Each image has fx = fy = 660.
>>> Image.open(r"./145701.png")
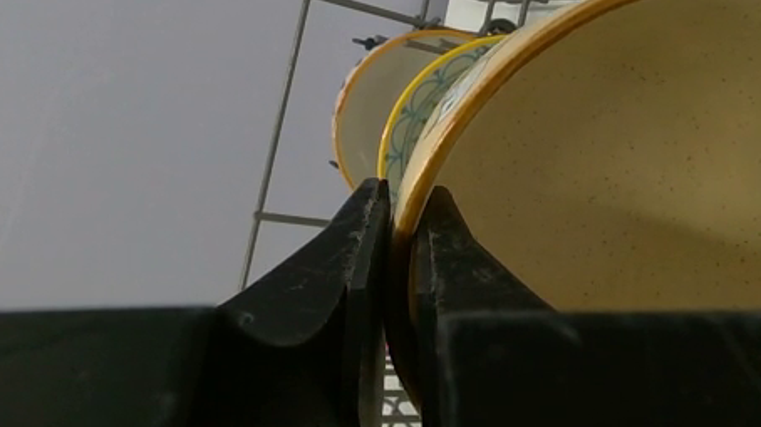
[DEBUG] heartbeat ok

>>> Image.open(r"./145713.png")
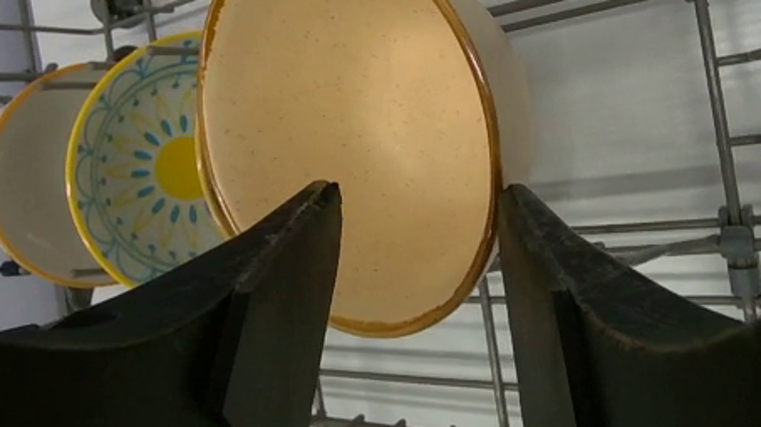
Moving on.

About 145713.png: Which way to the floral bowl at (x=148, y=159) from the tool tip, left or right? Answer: left
